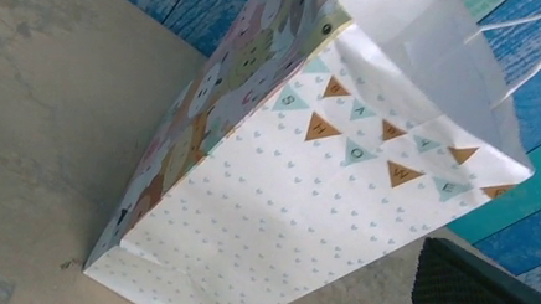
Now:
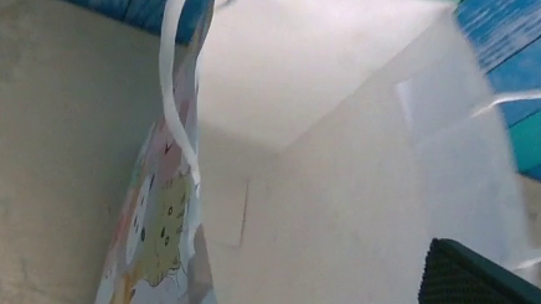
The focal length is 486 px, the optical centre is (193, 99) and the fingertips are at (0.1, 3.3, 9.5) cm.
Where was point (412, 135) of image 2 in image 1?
[414, 73]
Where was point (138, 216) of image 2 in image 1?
[205, 87]
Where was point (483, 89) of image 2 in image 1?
[471, 28]
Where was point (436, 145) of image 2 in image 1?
[434, 70]
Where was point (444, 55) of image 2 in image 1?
[444, 17]
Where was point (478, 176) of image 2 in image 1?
[463, 82]
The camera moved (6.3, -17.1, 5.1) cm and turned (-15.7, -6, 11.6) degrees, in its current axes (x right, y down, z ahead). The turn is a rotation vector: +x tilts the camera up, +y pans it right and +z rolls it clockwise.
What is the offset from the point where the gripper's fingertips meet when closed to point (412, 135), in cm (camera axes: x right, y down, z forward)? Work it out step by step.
Match in image 1: (414, 73)
Lens distortion: small
With the camera's turn undone = (414, 73) rotated by (15.7, 6, -11.6) degrees = (471, -128)
Shift in y = -128 - 135 = -263 px
Pixels from centre = -128 - 99 = -227 px
Depth = (focal length * move down - pixels from centre * move ahead) / shift = (486 * (-17.1) - (-227) * 5.1) / (-263) = (-8310.6 - (-1157.7)) / (-263) = -7152.9 / (-263) = 27.2 cm
Right of the camera = (x - centre x) * depth / focal length = (412 - 193) * 27.2 / 486 = 12.3 cm
Down from the camera = (y - centre y) * depth / focal length = (135 - 99) * 27.2 / 486 = 2.0 cm
Offset = (right, down, depth) - fingertips = (12.3, 2.0, 27.2) - (0.1, 3.3, 9.5) = (12.2, -1.3, 17.7) cm
Is that point where the fingertips would close? no
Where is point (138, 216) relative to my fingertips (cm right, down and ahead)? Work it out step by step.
Match in image 1: (205, 87)
Lens distortion: small
With the camera's turn undone = (205, 87) rotated by (15.7, 6, -11.6) degrees = (241, -58)
Shift in y = -58 - 216 = -274 px
Pixels from centre = -58 - 99 = -157 px
Depth = (focal length * move down - pixels from centre * move ahead) / shift = (486 * (-17.1) - (-157) * 5.1) / (-274) = (-8310.6 - (-800.7)) / (-274) = -7509.9 / (-274) = 27.4 cm
Right of the camera = (x - centre x) * depth / focal length = (138 - 193) * 27.4 / 486 = -3.1 cm
Down from the camera = (y - centre y) * depth / focal length = (216 - 99) * 27.4 / 486 = 6.6 cm
Offset = (right, down, depth) - fingertips = (-3.1, 6.6, 27.4) - (0.1, 3.3, 9.5) = (-3.2, 3.3, 17.9) cm
Is that point where the fingertips would close? no
